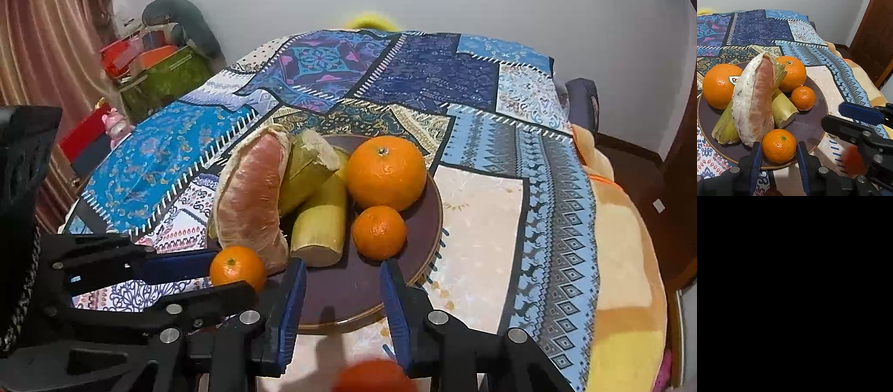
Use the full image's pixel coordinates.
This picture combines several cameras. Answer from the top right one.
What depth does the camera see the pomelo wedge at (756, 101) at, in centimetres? I'd say 11.1 cm.
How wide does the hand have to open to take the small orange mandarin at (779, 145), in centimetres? 3.1 cm, roughly.
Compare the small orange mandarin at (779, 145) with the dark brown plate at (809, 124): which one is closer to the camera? The small orange mandarin is closer to the camera.
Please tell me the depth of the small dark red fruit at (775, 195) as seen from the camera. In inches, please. 4.8 in.
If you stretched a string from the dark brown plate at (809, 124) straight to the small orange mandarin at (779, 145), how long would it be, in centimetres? approx 8.8 cm
